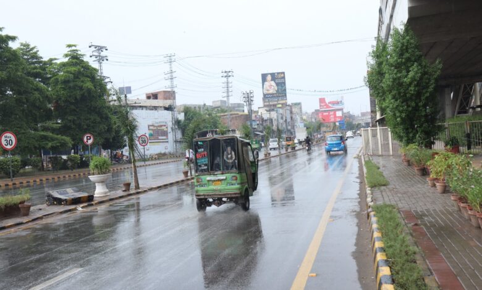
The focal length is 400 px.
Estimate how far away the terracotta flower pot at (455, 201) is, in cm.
815.2
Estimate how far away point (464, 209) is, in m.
7.43
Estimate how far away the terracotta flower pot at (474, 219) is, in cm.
677.3
